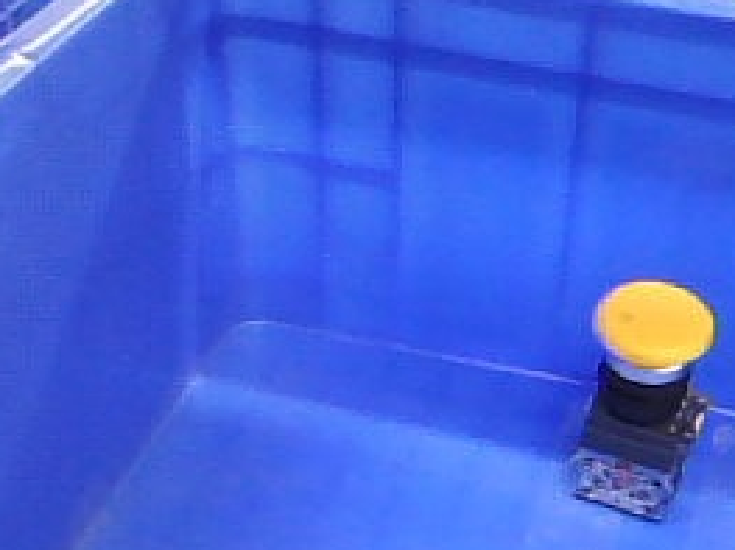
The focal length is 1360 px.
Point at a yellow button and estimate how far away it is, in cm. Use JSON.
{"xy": [655, 322], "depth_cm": 42.1}
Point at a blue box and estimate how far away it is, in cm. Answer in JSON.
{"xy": [76, 489], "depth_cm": 42.3}
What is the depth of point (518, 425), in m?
0.49
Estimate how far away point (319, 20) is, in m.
0.45
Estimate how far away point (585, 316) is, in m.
0.49
